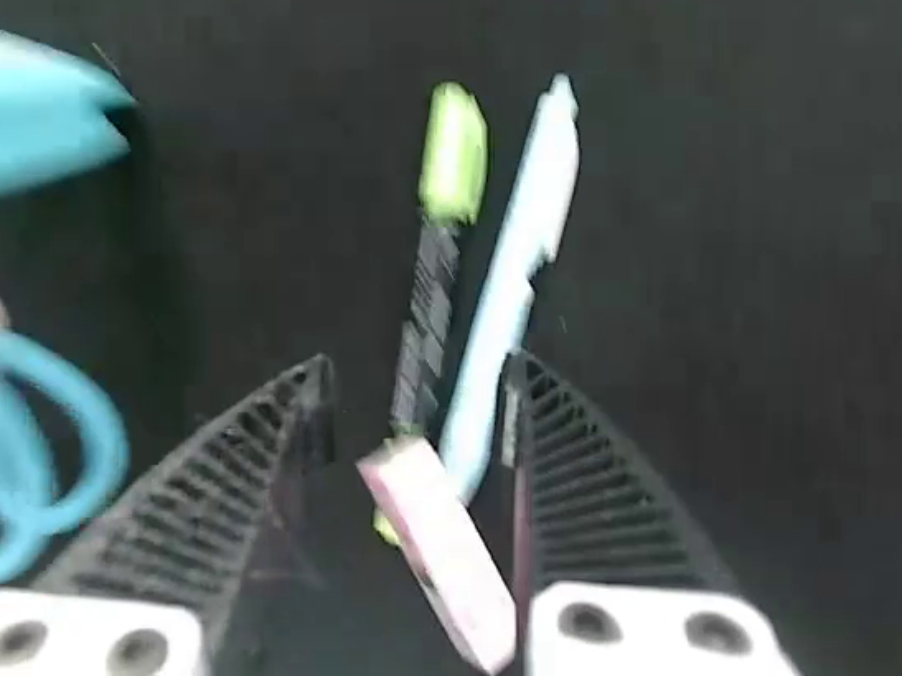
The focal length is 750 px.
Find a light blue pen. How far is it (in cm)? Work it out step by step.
Pixel: (521, 271)
Edges: (455, 486), (572, 91)
Size in pixels = sqrt((572 - 455)^2 + (486 - 91)^2) = 412 px
Physical size: about 13.6 cm
Depth = focal length * physical size / size in pixels = 750 * 13.6 / 412 = 24.8 cm
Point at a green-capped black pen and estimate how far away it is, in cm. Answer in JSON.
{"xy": [436, 254], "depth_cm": 23.4}
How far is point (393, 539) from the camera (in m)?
0.212
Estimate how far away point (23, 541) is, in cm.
20.4
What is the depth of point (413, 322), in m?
0.228
